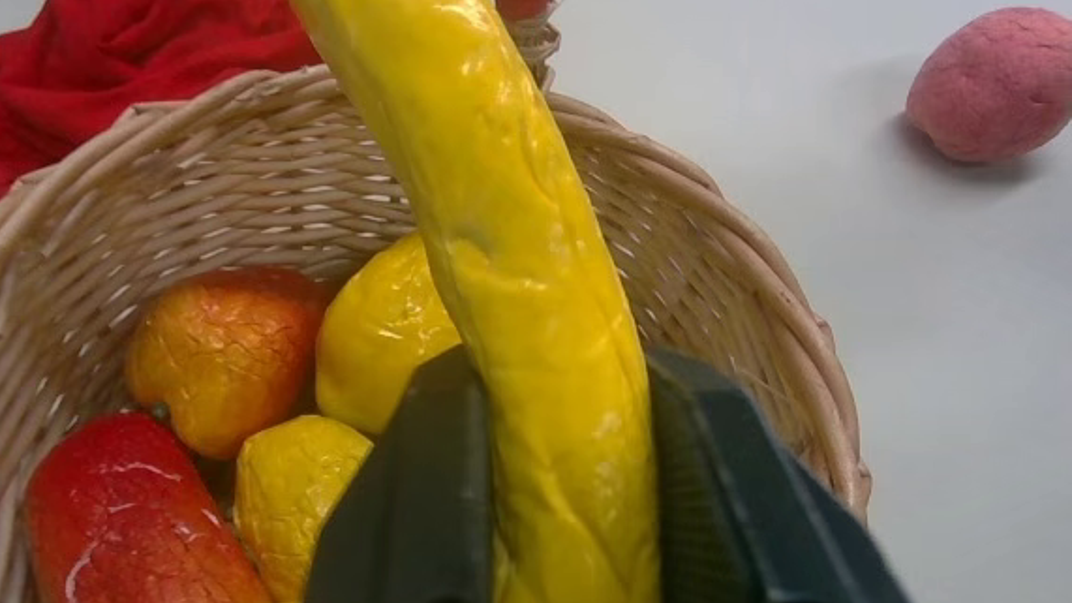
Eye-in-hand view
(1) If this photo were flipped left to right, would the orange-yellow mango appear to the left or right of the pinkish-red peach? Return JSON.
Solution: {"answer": "right"}
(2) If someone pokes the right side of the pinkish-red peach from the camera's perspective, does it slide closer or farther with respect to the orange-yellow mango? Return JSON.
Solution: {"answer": "closer"}
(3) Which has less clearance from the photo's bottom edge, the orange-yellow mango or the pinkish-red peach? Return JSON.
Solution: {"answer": "the orange-yellow mango"}
